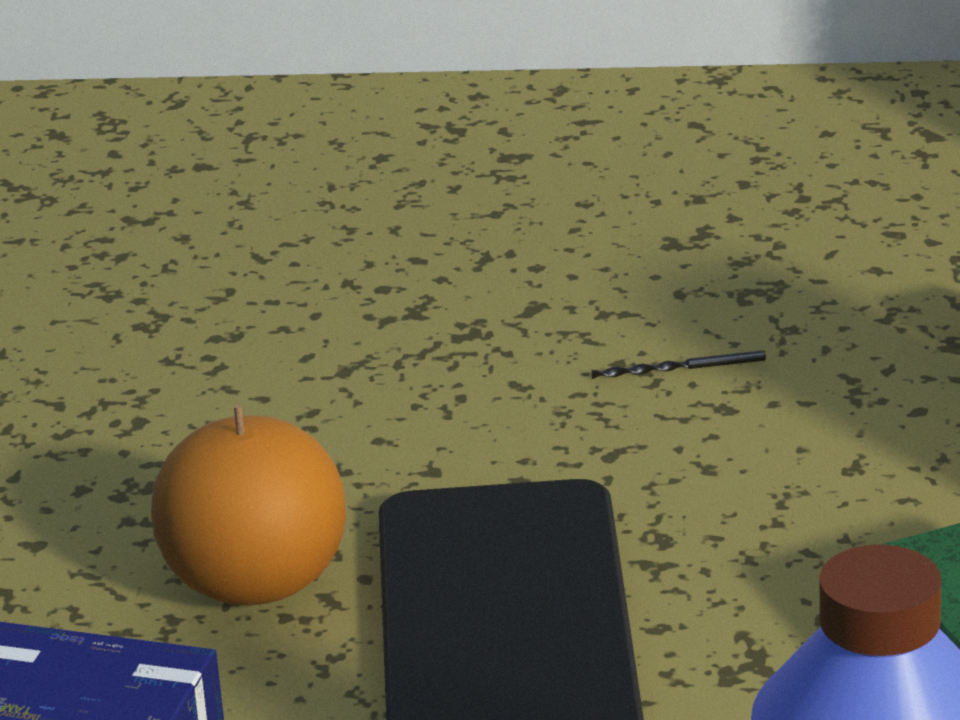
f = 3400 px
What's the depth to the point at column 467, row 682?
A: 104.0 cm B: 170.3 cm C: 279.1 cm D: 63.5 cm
A: 104.0 cm
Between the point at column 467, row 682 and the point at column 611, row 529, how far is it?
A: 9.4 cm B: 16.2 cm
A: 9.4 cm
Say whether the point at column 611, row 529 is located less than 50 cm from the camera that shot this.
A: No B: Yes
A: No
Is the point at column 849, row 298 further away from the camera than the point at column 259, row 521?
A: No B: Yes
B: Yes
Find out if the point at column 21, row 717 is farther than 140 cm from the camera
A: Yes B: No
B: No
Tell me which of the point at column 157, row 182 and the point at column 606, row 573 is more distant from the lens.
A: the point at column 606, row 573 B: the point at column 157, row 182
B: the point at column 157, row 182
